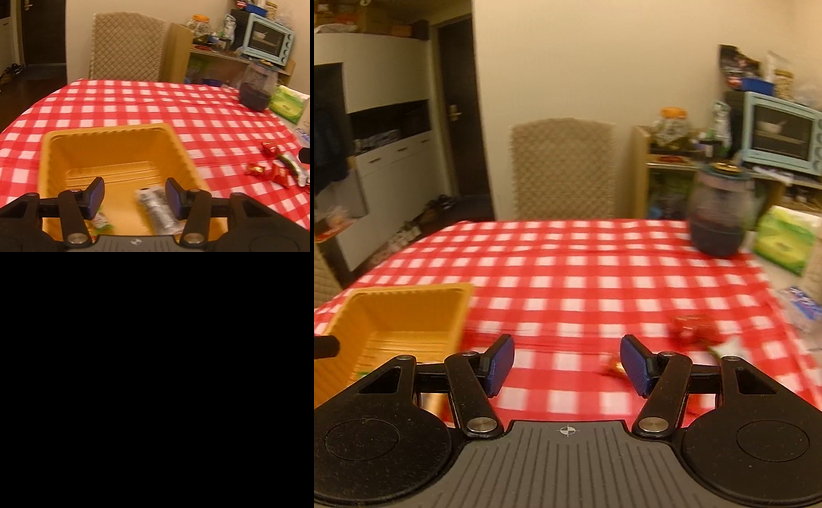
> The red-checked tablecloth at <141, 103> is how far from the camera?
52.6 cm
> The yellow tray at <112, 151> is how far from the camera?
32.4 cm
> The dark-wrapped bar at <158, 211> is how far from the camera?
25.2 cm
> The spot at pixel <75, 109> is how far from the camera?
46.1 cm
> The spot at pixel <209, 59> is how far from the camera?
142.4 cm
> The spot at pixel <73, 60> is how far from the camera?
129.5 cm
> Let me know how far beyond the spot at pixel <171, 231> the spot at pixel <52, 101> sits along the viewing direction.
24.6 cm
